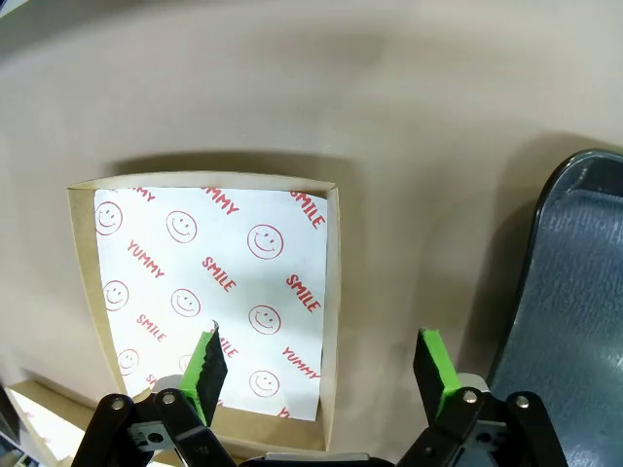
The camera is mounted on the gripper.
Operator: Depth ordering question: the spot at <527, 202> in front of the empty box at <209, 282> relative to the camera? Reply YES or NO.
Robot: YES.
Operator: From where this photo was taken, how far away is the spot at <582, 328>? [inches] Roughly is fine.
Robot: 6
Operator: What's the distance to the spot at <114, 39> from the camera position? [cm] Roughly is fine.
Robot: 14
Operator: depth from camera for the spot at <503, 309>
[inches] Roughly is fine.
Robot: 6
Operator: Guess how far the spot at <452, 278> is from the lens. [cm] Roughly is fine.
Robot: 15
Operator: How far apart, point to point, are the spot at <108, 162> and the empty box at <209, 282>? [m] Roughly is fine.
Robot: 0.08
